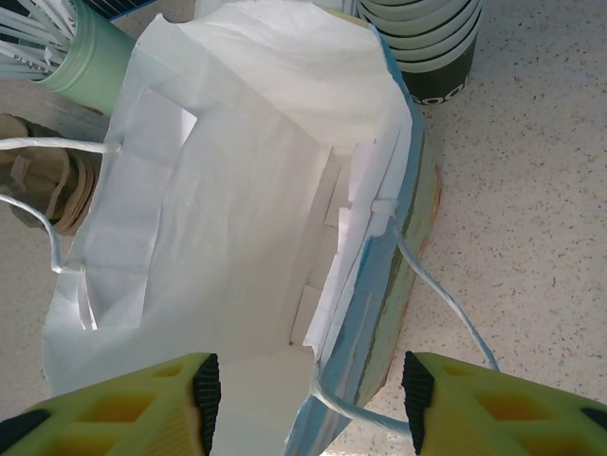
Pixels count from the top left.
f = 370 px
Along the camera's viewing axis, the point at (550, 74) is 34.1 centimeters out.
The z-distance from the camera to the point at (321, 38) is 15.6 centimeters.
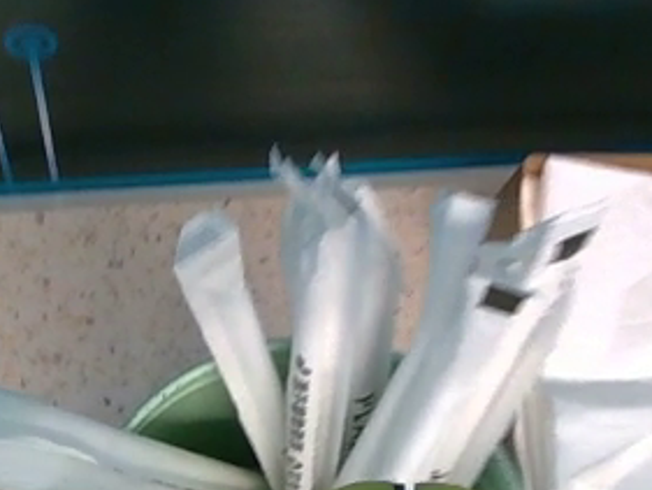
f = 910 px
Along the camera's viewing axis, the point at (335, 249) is 16.7 centimeters out.
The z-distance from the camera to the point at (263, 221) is 39.8 centimeters.
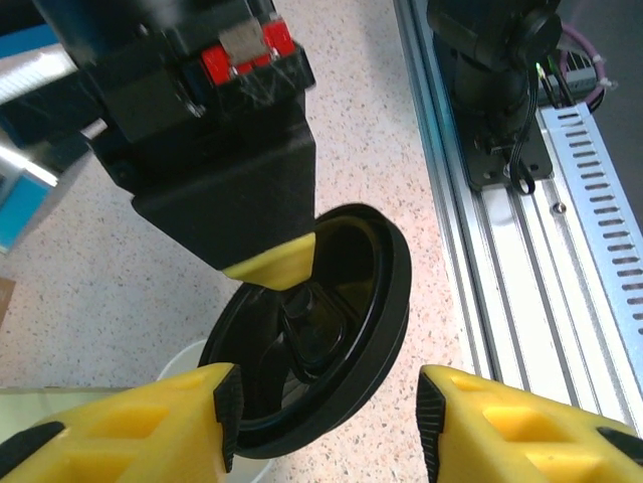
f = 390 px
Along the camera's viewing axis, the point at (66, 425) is 6.3 centimeters out.
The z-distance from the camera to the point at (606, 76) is 36.5 centimeters.
